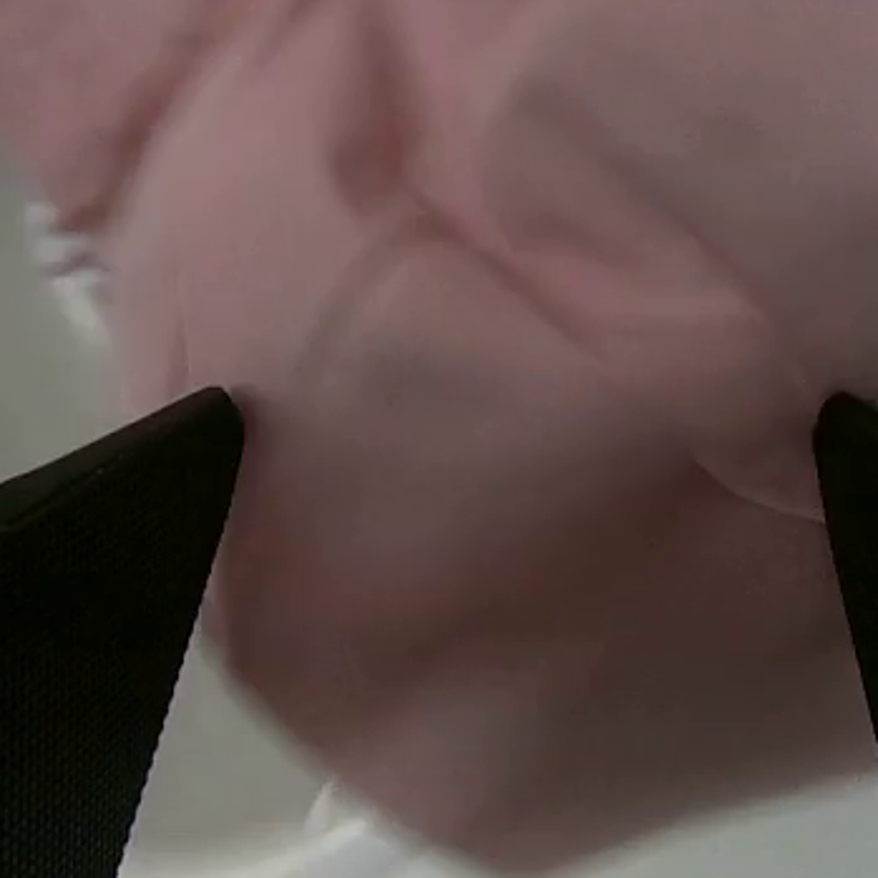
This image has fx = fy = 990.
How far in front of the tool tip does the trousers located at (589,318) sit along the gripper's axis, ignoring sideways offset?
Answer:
0.006 metres.
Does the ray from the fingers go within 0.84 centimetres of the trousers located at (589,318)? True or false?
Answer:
False.
